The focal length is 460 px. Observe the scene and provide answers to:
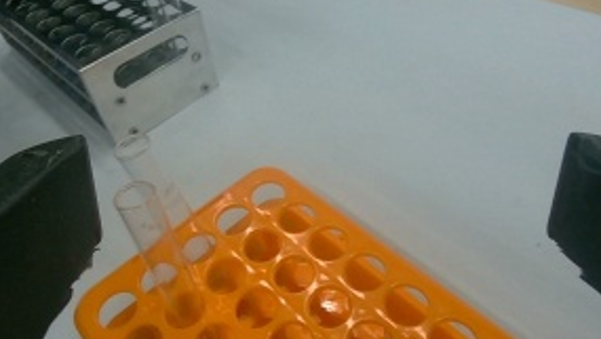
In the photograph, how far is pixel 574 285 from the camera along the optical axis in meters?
0.240

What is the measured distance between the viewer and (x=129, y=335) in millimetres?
194

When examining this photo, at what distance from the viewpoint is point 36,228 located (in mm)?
68

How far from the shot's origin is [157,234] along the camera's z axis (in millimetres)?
165

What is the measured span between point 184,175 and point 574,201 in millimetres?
276

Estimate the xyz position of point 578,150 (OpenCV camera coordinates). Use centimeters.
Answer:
(4.7, -0.3, 7.7)

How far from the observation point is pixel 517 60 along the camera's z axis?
0.372 meters

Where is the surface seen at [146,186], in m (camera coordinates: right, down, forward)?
(-0.055, 0.006, 0.161)

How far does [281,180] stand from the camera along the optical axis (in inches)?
9.65

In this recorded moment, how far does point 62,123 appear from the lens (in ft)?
1.236

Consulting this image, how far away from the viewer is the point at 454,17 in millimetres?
424

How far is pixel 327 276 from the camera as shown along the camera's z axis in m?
0.204

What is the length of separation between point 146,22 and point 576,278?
1.055ft

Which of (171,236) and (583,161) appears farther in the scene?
(171,236)

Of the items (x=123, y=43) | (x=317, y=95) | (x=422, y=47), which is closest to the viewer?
(x=123, y=43)

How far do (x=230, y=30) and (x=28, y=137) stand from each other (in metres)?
0.209

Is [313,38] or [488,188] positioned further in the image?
[313,38]

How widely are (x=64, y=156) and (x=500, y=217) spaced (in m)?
0.254

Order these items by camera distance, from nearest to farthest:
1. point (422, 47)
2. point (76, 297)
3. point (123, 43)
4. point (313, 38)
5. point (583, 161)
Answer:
1. point (583, 161)
2. point (76, 297)
3. point (123, 43)
4. point (422, 47)
5. point (313, 38)

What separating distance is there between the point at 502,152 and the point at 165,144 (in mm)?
241

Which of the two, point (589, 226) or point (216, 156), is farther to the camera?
point (216, 156)

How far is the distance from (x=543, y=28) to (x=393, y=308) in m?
0.324

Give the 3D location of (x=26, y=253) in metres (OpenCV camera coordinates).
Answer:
(-0.040, 0.012, 0.065)
